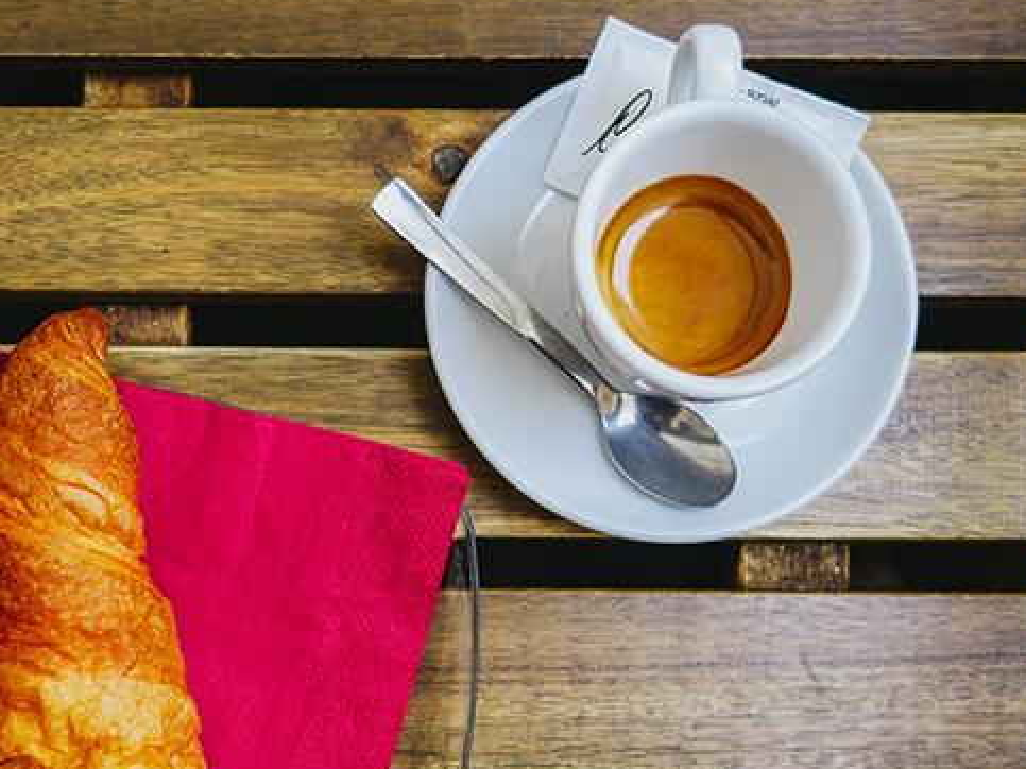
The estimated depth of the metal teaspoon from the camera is 299 mm.
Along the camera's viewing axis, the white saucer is 302 mm out.
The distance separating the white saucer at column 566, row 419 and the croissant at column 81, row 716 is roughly 138 mm.
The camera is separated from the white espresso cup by 290 mm.
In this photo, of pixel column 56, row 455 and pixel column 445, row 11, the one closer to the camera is pixel column 56, row 455.
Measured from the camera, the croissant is 264 mm away.
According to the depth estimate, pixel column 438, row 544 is 289 mm from the camera.
